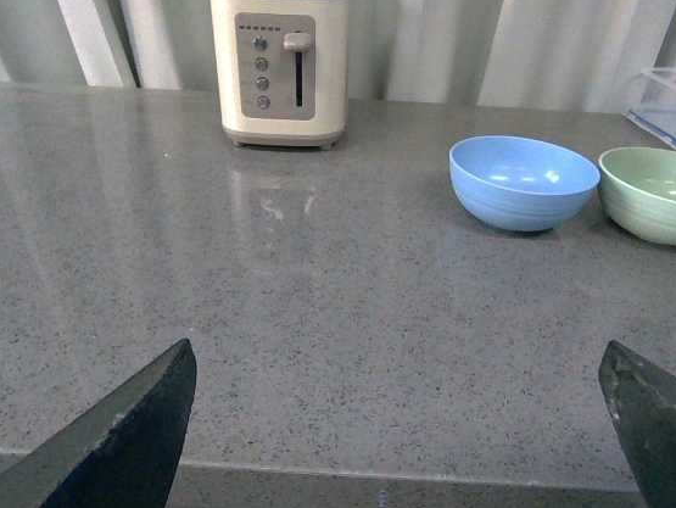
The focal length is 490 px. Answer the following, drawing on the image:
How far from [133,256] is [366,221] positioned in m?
0.202

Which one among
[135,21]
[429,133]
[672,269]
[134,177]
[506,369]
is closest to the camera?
[506,369]

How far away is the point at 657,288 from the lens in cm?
37.1

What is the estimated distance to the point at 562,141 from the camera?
0.667 meters

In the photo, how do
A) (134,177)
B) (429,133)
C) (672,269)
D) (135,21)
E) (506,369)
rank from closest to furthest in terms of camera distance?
(506,369) → (672,269) → (134,177) → (429,133) → (135,21)

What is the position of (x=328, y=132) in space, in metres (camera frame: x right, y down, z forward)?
(-0.011, -0.144, 0.575)

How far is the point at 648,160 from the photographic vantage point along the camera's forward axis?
0.474 m

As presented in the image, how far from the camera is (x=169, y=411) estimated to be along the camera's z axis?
0.087 meters

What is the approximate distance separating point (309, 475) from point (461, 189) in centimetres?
27.8

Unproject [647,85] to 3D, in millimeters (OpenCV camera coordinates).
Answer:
(486, -264, 747)

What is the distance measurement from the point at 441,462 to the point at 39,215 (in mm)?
415

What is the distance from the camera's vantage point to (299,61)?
1.711 ft

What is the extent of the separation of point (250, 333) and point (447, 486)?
0.152 meters

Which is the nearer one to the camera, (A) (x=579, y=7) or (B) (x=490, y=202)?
(B) (x=490, y=202)

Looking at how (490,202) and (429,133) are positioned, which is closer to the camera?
(490,202)

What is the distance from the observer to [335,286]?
36.3 cm

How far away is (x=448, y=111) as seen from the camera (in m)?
0.772

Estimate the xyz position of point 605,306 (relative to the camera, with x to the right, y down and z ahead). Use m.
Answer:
(0.196, 0.038, 0.350)

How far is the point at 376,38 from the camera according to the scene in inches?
30.49

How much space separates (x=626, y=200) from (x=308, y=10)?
354mm

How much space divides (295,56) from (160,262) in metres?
0.271

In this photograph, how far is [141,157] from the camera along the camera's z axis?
1.899ft
